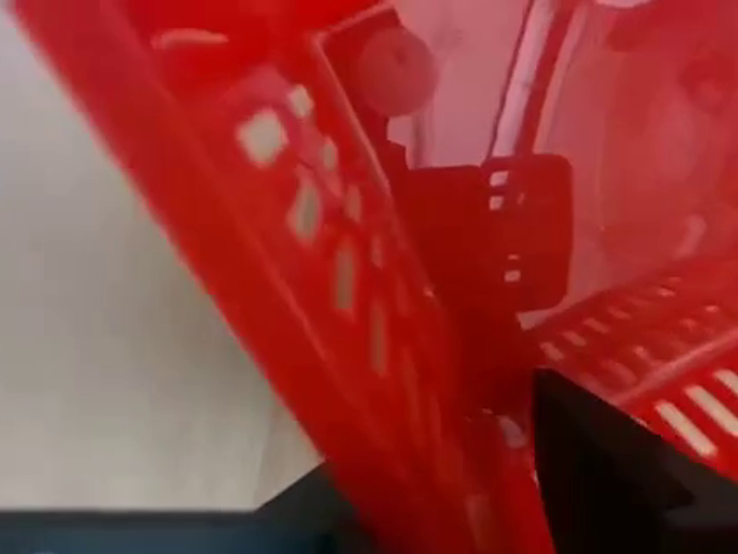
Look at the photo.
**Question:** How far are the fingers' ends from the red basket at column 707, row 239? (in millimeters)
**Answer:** approximately 62 mm

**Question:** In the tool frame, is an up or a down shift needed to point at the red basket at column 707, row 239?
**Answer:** up

